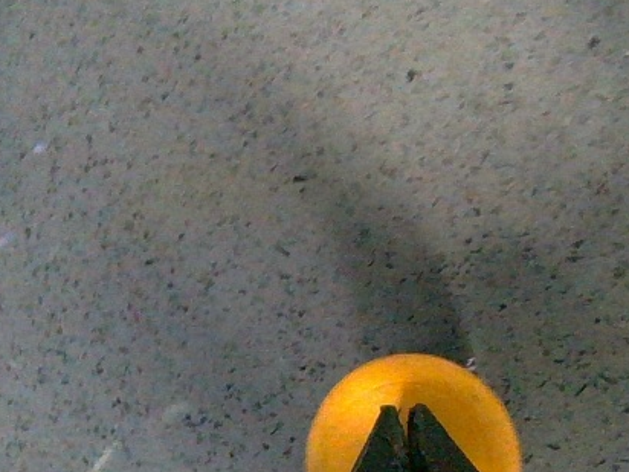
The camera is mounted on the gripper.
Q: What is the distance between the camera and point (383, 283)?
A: About 184 mm
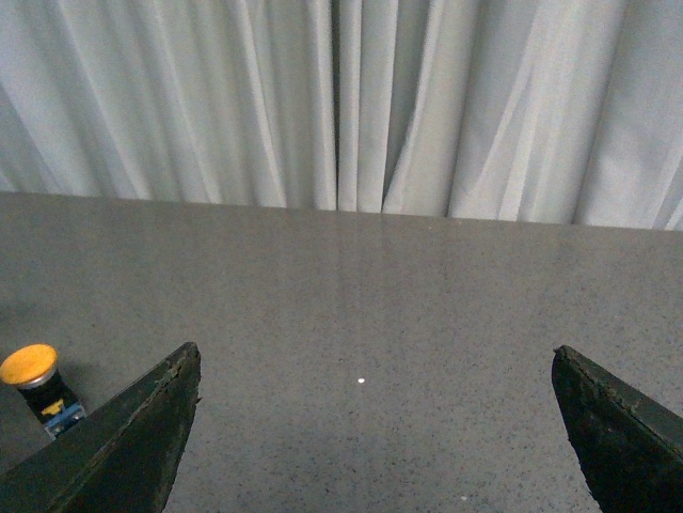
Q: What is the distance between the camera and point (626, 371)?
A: About 390 mm
